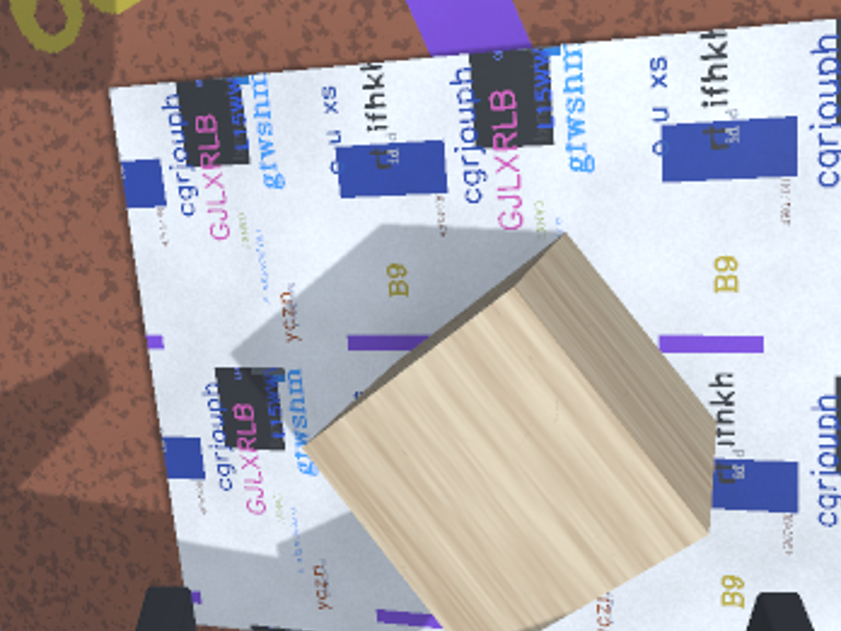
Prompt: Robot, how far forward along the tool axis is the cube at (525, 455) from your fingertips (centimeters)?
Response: 2.2 cm

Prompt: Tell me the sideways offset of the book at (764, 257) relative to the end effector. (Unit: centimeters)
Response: right by 5.6 cm

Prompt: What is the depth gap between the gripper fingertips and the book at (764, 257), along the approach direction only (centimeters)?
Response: 6.2 cm

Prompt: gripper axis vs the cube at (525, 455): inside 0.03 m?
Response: yes

